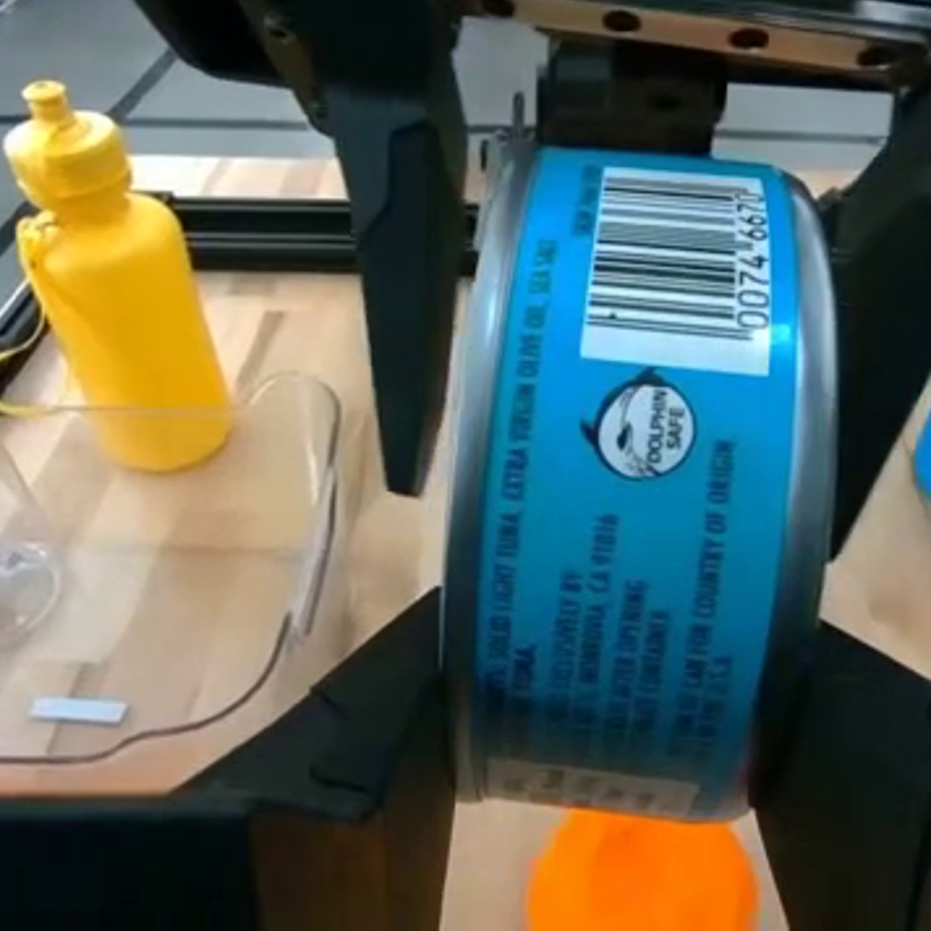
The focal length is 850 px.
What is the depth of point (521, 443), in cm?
7.6
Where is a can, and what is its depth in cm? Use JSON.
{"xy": [649, 341], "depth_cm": 7.6}
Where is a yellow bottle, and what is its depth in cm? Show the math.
Location: (103, 247)
Edges: (29, 85), (197, 462)
Apparent size = √((197 − 29)² + (462 − 85)²) = 413 px
Actual size ≈ 19.6 cm
Distance = focal length × actual size / apparent size = 850 × 19.6 / 413 = 40.3 cm
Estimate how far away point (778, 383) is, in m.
0.07
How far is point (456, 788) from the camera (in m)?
0.09
